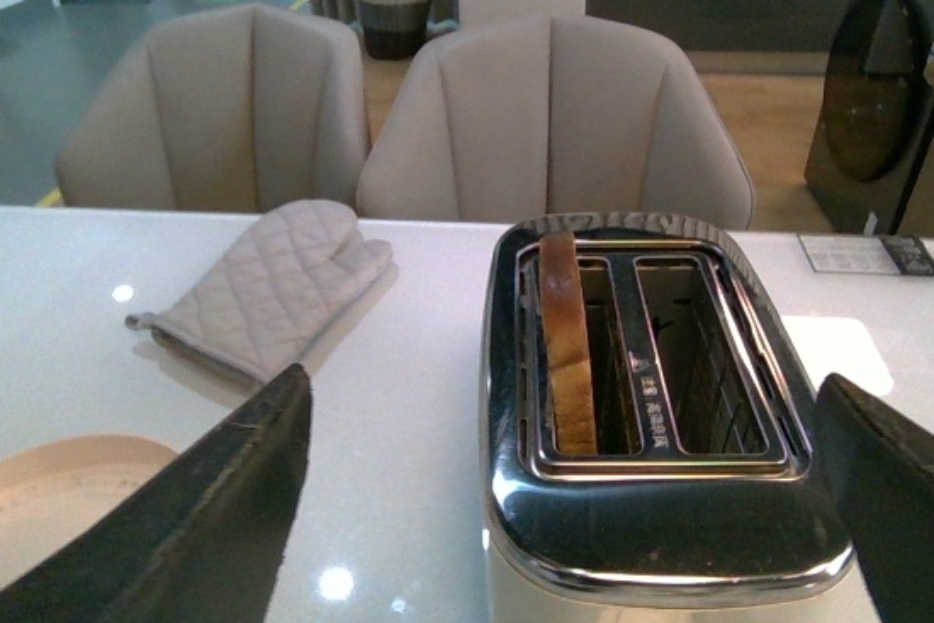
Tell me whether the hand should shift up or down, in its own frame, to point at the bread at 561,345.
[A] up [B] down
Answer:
[B] down
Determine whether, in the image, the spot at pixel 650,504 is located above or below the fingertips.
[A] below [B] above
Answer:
[A] below
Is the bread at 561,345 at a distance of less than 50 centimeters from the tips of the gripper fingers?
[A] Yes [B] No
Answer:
[A] Yes
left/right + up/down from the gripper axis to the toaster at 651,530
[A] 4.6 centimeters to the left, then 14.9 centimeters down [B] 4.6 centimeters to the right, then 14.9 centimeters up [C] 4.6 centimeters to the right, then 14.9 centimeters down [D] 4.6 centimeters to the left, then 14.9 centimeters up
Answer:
[C] 4.6 centimeters to the right, then 14.9 centimeters down
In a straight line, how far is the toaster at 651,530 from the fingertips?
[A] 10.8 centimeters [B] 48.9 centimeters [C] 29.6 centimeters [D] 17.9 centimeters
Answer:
[D] 17.9 centimeters
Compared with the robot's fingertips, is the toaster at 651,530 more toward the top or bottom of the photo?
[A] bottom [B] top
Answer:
[A] bottom
